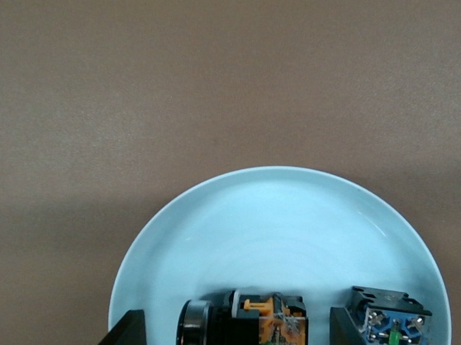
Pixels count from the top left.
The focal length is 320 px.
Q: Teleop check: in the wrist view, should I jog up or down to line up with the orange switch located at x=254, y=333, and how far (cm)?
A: down by 0.5 cm
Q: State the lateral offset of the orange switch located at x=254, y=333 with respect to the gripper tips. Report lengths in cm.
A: right by 0.8 cm
